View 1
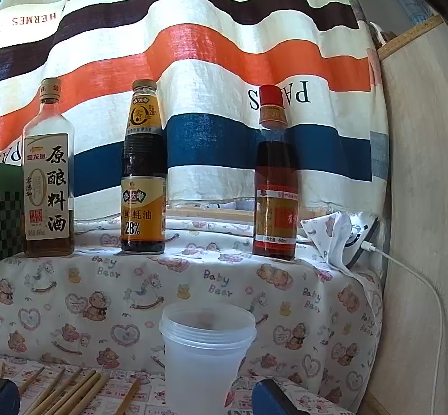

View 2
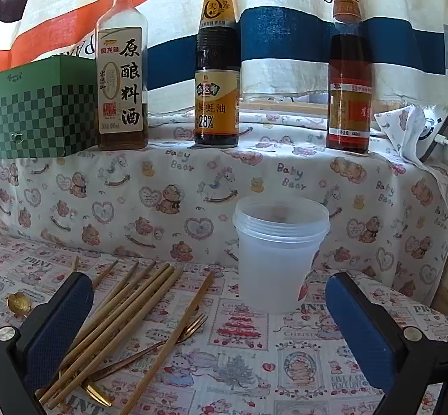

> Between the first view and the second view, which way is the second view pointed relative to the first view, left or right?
left
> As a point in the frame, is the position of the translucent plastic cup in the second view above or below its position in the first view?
above
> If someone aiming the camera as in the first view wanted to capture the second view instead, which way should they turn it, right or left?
left
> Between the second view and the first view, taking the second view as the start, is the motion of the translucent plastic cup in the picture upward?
no
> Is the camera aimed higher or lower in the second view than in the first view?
lower
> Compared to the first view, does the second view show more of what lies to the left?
yes
